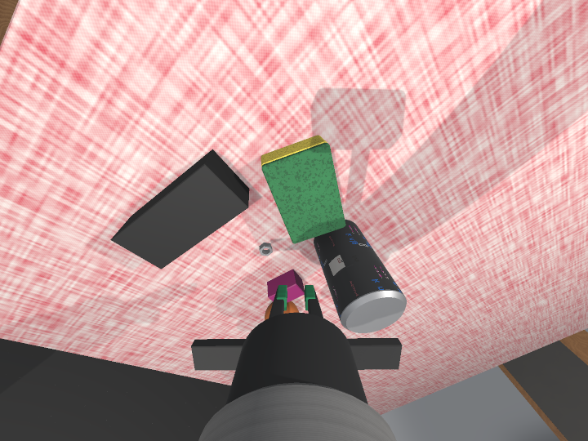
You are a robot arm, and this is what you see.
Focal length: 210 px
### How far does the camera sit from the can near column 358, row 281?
20.1 centimetres

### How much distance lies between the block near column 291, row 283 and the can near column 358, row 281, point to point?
12.7 centimetres

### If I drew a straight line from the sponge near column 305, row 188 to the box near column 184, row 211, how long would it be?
11.5 centimetres

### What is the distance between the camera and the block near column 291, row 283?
30.6 centimetres

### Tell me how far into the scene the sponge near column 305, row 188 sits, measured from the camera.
21.3 centimetres

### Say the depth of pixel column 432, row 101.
21.9 centimetres

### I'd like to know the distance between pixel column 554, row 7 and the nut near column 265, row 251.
37.0 centimetres

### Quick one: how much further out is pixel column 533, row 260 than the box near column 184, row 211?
21.7 centimetres

